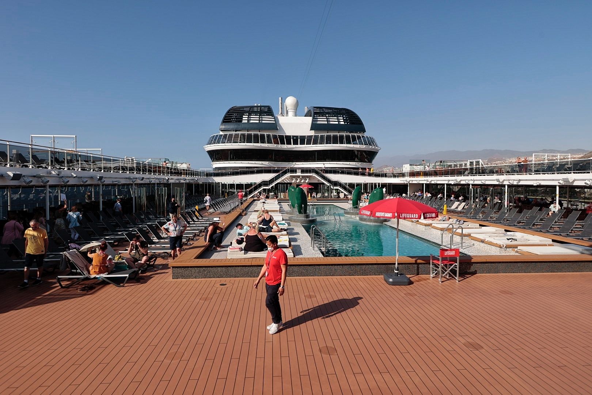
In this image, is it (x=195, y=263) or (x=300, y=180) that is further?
(x=300, y=180)

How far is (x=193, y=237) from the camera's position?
11.9m

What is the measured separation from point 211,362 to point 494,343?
3.56m

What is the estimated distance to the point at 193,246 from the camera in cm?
955

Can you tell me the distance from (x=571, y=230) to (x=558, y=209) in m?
1.36

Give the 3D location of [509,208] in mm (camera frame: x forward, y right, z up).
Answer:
(17062, 10719, -540)

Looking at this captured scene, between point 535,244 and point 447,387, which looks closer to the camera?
point 447,387

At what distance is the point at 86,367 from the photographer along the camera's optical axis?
3.85 meters

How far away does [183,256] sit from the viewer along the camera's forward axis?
7906 mm

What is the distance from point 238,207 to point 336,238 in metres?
11.1

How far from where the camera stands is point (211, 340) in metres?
4.45

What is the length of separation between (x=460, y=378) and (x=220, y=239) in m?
7.62

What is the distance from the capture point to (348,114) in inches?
2131

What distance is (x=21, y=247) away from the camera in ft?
25.5

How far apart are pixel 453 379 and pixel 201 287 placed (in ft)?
15.3

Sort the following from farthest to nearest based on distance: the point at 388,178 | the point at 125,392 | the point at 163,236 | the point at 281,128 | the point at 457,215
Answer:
the point at 281,128 → the point at 388,178 → the point at 457,215 → the point at 163,236 → the point at 125,392

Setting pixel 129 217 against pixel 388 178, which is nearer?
pixel 129 217

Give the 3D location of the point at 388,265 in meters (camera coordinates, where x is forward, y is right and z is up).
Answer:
(7.45, 2.03, -1.48)

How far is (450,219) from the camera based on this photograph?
15828 mm

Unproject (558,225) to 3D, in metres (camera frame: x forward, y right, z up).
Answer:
(14.62, 11.27, -1.18)

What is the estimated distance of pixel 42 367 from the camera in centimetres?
385

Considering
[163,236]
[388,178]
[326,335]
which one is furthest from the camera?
[388,178]

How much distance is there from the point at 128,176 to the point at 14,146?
7154 mm
